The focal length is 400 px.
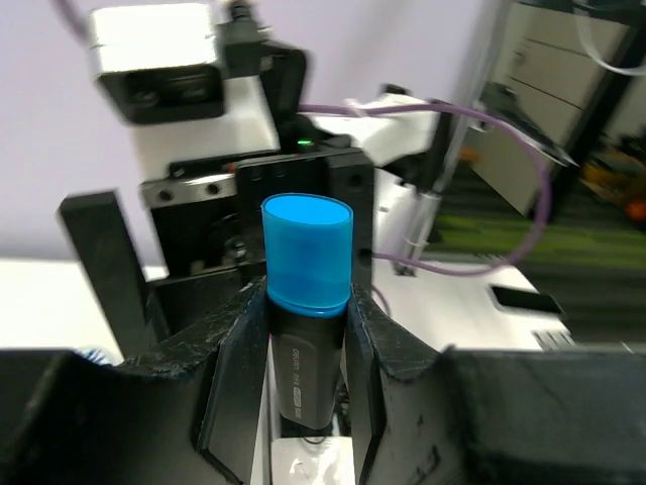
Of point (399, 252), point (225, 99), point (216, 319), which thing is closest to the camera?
point (216, 319)

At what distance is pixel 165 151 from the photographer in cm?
17.1

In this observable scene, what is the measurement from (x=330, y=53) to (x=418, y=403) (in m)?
0.641

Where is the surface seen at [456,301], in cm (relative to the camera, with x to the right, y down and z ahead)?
(26.7, 11.1, 79.0)

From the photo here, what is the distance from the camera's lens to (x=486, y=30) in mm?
592

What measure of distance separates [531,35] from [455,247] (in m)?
1.850

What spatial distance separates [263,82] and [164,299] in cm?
12.7

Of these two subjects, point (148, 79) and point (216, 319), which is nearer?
point (216, 319)

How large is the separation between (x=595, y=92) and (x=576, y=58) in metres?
0.277

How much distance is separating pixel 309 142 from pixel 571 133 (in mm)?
3142

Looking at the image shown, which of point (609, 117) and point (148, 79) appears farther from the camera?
point (609, 117)

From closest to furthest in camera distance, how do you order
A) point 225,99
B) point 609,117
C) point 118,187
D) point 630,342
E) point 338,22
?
1. point 225,99
2. point 338,22
3. point 118,187
4. point 630,342
5. point 609,117

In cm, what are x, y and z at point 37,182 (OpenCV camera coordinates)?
(-47.5, -10.6, 65.3)

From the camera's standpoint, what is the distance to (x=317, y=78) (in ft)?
2.011

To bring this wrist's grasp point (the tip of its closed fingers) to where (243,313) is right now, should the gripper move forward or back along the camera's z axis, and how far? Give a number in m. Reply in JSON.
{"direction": "back", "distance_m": 0.051}

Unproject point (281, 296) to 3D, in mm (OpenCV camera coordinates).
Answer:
(-12, 15, 117)

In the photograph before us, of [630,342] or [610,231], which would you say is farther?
[610,231]

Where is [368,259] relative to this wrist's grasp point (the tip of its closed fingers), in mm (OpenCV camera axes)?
(27, -11, 31)

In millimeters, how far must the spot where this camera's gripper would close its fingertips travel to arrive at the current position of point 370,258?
43

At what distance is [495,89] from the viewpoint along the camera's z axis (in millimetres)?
736

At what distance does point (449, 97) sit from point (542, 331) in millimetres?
474

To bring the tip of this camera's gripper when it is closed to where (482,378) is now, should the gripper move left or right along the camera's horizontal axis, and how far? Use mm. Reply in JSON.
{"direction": "right", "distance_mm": 19}

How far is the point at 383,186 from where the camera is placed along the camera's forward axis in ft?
1.665

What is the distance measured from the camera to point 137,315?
157 millimetres

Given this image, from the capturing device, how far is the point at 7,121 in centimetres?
59.5

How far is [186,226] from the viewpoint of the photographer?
187 mm

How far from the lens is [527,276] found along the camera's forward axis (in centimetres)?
242.2
